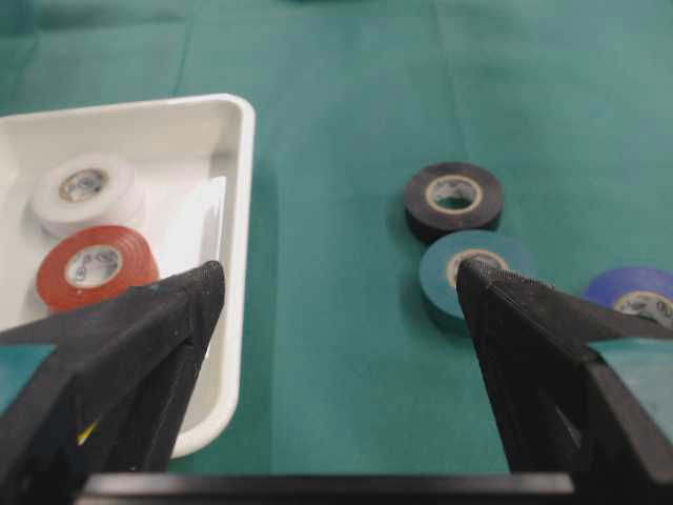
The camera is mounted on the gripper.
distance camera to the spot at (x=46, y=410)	0.089 m.
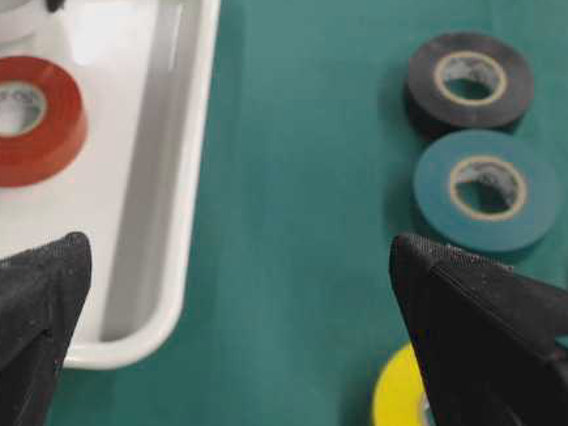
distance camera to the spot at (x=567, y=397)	0.096 m.
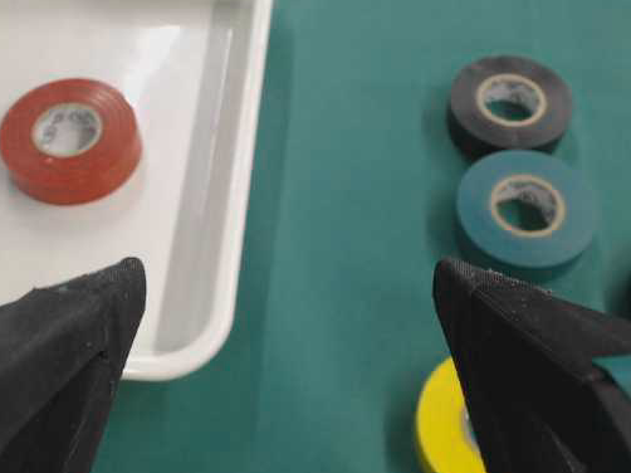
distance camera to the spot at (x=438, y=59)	0.490 m.
